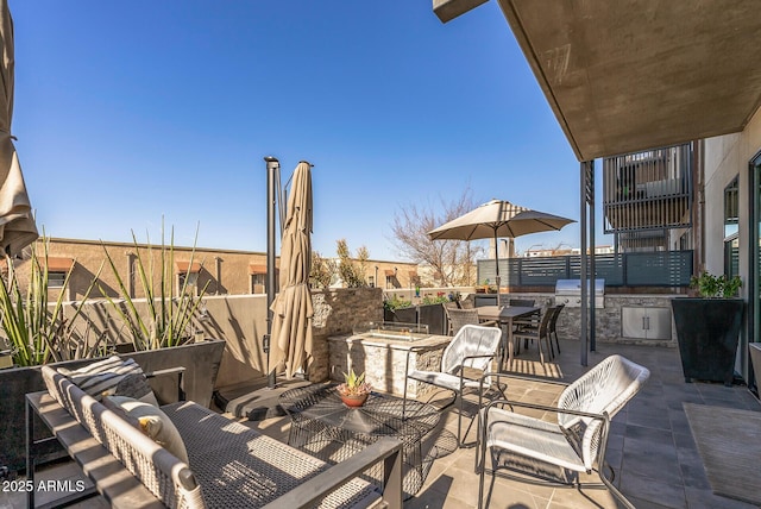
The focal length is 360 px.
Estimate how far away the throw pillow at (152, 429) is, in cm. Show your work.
Edges: (102, 398), (188, 461)
True size ≈ 42.3 cm
Size in pixels = √((188 - 102)² + (461 - 398)²) = 107 px
Distance = focal length · true size / size in pixels = 360 · 42.3 / 107 = 142.3 cm
